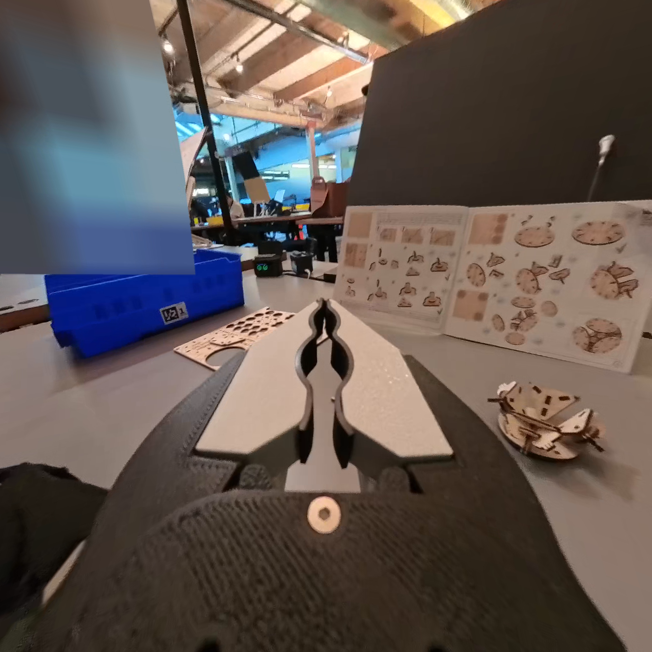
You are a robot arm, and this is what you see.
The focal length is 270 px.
1. depth of the open instruction booklet @ x=493, y=282
[cm] A rough figure will do. Return JSON.
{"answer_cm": 34}
2. depth of the blue bin @ x=141, y=310
[cm] A rough figure will do. Return JSON.
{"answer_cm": 43}
3. Which one is closer to the lens, the part-built wooden assembly @ x=543, y=427 or the holed wooden sheet @ x=229, y=335, in this image? Return JSON.
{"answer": "part-built wooden assembly"}
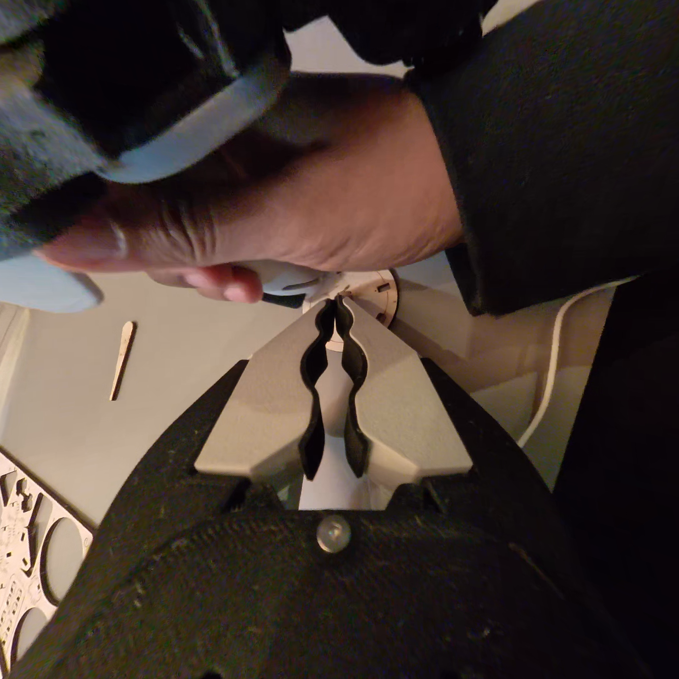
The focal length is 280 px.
4. depth of the round wooden disc @ x=382, y=294
[cm] A rough figure will do. Return JSON.
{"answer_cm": 14}
5. depth of the surface at x=465, y=235
[cm] A rough figure will do. Return JSON.
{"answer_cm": 8}
6. Which one is closer to the lens, the surface at x=347, y=214 or the surface at x=121, y=447, in this image? Return JSON.
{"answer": "surface at x=347, y=214"}
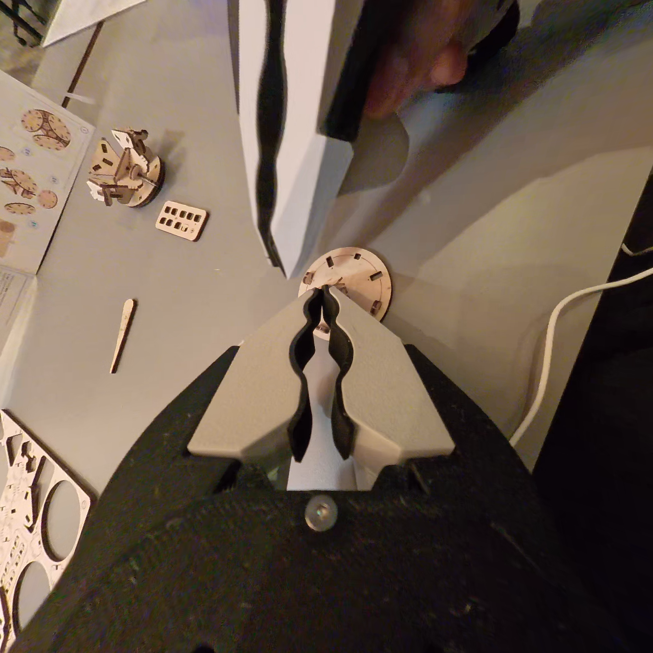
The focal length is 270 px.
7. depth of the wooden stick @ x=123, y=335
[cm] A rough figure will do. Return JSON.
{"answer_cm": 22}
8. depth of the instruction sheet @ x=35, y=169
[cm] A rough figure will do. Return JSON.
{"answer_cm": 29}
9. Which one is closer to the lens, the punched-out wooden sheet @ x=38, y=530 or the round wooden disc @ x=356, y=279, in this image? Return JSON.
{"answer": "round wooden disc"}
